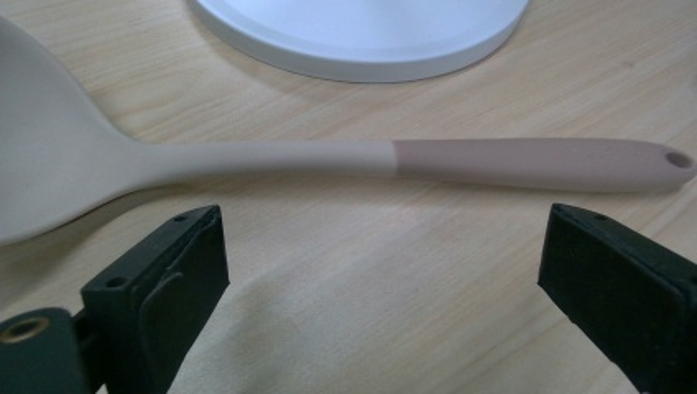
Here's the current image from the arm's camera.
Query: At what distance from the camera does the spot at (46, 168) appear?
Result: I'd estimate 13.8cm.
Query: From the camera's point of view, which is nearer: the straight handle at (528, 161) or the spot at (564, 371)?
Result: The spot at (564, 371), it seems.
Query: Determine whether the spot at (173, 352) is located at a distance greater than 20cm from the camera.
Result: no
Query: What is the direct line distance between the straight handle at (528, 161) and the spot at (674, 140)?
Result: About 9.3cm.
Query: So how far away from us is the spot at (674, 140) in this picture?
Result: Depth: 17.1cm.
